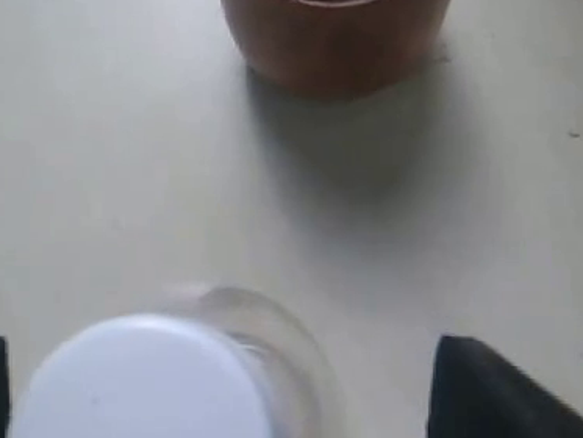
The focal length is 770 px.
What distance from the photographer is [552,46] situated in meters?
0.280

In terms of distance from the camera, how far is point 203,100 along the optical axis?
0.283m

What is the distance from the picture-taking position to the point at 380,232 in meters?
0.269

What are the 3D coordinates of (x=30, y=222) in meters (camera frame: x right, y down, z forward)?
(-0.095, 0.002, 0.276)

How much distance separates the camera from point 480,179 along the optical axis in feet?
0.890

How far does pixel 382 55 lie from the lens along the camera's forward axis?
0.232m

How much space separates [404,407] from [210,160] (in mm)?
107

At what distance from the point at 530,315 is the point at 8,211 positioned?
185 mm

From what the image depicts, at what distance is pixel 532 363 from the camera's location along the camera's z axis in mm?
257

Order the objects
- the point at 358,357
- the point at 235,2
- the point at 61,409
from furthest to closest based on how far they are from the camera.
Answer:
the point at 358,357 → the point at 235,2 → the point at 61,409

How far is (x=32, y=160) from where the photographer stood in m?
0.281

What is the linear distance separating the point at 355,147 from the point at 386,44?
5.5 centimetres

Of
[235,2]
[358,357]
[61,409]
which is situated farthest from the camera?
[358,357]

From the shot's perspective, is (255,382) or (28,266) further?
(28,266)

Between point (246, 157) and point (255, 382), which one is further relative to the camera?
point (246, 157)

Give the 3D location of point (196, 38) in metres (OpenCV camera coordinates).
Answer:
(-0.036, -0.069, 0.288)

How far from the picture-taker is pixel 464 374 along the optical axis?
4.27 inches

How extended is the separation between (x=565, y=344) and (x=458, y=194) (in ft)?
0.190

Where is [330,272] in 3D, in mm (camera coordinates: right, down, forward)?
(13, 18, 267)

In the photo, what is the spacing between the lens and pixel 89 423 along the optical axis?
0.107m

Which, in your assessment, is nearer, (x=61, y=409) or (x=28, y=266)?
(x=61, y=409)

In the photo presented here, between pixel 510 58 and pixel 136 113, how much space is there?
0.136 metres

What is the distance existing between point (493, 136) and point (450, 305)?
0.200ft
